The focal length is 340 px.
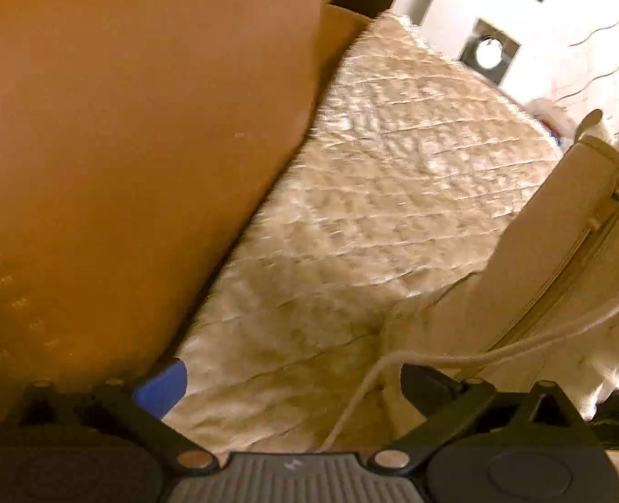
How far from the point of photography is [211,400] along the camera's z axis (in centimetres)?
17.6

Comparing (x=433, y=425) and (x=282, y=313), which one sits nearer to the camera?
(x=433, y=425)

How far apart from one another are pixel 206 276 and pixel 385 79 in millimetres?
421

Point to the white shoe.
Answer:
(563, 255)

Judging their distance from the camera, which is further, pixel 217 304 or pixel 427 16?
pixel 427 16

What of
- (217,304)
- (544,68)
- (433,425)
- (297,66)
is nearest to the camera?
(433,425)

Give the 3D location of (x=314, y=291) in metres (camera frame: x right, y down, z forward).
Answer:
(0.004, 0.031, 0.261)

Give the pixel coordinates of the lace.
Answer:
(518, 345)

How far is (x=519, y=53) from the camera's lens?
117.7 cm

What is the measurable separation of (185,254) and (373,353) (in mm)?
149

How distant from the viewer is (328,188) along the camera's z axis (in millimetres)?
371

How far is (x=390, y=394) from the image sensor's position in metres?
0.208

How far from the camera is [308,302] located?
0.823 feet

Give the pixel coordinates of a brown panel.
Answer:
(110, 146)

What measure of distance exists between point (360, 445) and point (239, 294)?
0.132 m

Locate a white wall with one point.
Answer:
[540,33]

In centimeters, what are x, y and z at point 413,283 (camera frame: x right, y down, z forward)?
(9.8, 2.9, 30.4)

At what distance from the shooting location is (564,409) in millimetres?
65

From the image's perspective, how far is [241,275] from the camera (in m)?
0.248

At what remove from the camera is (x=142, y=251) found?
16.0 centimetres

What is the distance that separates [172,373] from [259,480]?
7.1 cm
